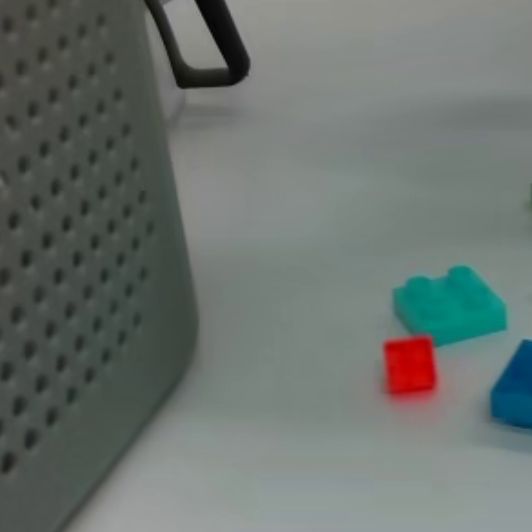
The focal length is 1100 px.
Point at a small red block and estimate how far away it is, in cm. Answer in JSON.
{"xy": [407, 356], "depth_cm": 35.1}
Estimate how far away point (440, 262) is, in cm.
42.8
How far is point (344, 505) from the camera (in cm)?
31.2
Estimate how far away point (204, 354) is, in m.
0.389
